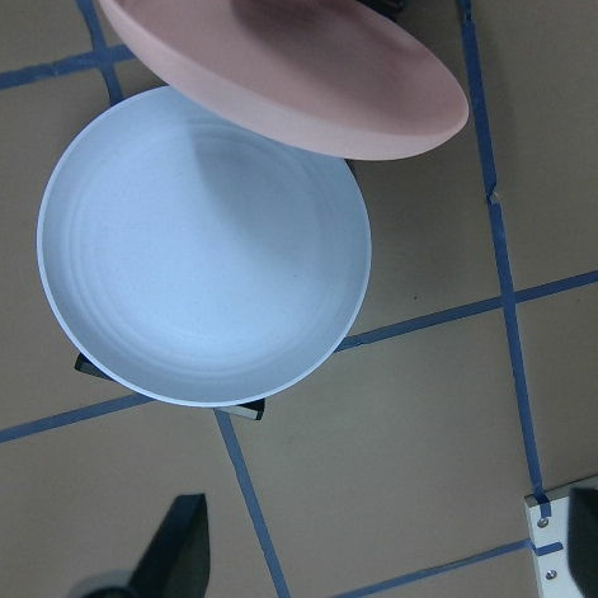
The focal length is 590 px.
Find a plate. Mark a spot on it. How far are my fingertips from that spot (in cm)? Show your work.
Where the fingertips would meet: pixel (383, 506), depth ≈ 16.0 cm
Plate: pixel (205, 245), depth ≈ 40.3 cm
Ahead = object depth - fingertip depth = 40.3 - 16.0 = 24.3 cm
Right of the fingertips ≈ -10.3 cm
Down from the fingertips ≈ -9.2 cm
Total distance = √(ahead² + right² + down²) = √(24.3² + (-10.3)² + (-9.2)²) = 28.0 cm
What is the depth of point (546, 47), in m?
0.419
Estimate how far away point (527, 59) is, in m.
0.420
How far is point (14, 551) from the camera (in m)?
0.472
